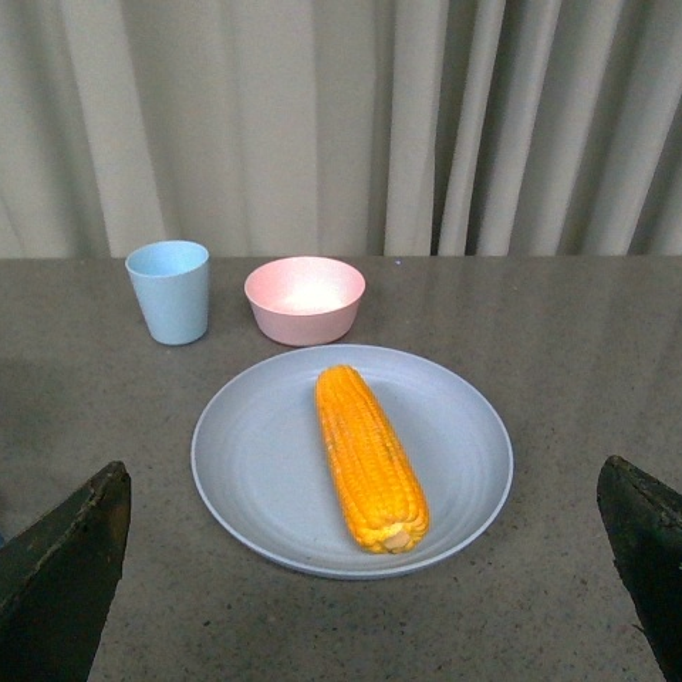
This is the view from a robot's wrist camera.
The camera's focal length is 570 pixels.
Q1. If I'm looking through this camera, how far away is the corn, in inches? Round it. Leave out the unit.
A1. 13

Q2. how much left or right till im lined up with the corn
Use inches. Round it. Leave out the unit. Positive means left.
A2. -1

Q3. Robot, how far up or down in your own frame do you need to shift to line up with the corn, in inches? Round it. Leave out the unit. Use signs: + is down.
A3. 7

